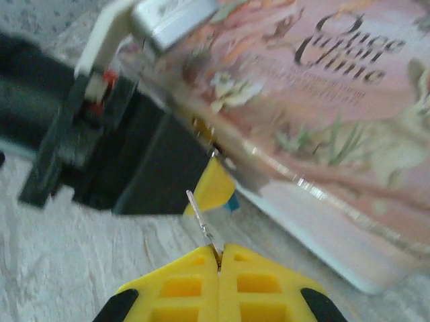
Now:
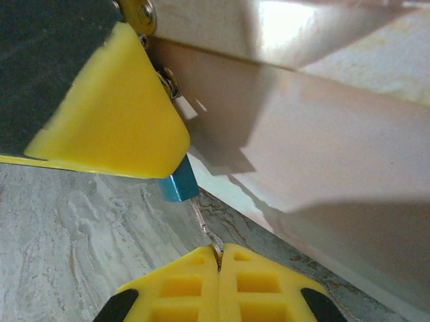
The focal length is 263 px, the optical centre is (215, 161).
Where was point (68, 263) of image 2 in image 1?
[143, 249]
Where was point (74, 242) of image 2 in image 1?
[146, 235]
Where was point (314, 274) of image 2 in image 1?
[313, 264]
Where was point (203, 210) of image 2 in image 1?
[236, 215]
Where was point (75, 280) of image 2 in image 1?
[150, 261]
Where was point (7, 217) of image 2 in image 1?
[94, 214]
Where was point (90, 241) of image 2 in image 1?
[157, 234]
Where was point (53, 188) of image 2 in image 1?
hidden
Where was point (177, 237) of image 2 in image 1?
[218, 234]
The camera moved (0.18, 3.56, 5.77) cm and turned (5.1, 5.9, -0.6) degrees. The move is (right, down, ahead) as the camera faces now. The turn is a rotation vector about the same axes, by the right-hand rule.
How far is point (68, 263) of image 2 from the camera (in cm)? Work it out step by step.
In image 1: (143, 249)
Lens distortion: small
With the camera's turn undone = (143, 249) rotated by (-5.1, -5.9, 0.6) degrees = (109, 279)
Shift in x = 109 − 68 = 41 px
Pixels from centre = 109 − 215 = -106 px
Depth = (focal length × move right − pixels from centre × move ahead) ÷ shift = (263 × 0.18 − (-106) × 5.77) ÷ 41 = (47.34 − (-611.62)) ÷ 41 = 658.96 ÷ 41 = 16.1 cm
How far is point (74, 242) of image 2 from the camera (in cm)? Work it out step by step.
In image 1: (146, 235)
Lens distortion: small
With the camera's turn undone = (146, 235) rotated by (-5.1, -5.9, 0.6) degrees = (113, 263)
Shift in x = 113 − 74 = 39 px
Pixels from centre = 113 − 215 = -102 px
Depth = (focal length × move right − pixels from centre × move ahead) ÷ shift = (263 × 0.18 − (-102) × 5.77) ÷ 39 = (47.34 − (-588.54)) ÷ 39 = 635.88 ÷ 39 = 16.3 cm
